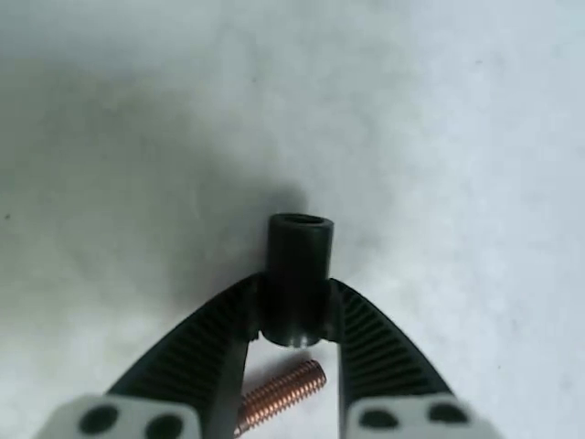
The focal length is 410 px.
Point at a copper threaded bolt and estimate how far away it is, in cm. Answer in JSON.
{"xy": [279, 392], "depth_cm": 13.3}
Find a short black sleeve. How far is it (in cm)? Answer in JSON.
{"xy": [301, 250], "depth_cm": 11.4}
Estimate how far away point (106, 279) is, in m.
0.12
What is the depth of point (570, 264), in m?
0.19
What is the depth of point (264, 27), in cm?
12.3
